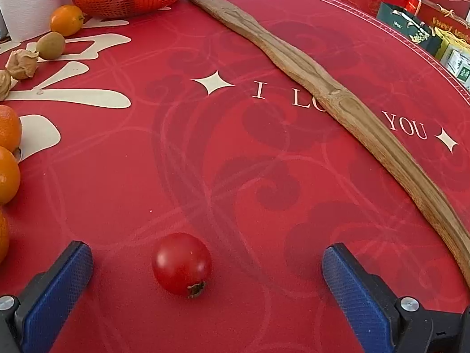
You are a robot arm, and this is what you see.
[request] need width of the red tomato at (180, 258)
Tell me briefly.
[reply] Just about 2.4 centimetres.
[request] Can you tell how far the small tan round fruit at (50, 47) is from the camera? Answer in a sentence.
[reply] The depth is 19.7 centimetres.
[request] What distance separates the long wooden back-scratcher at (284, 55) from the camera? Tell me briefly.
[reply] Estimated at 19.5 centimetres.
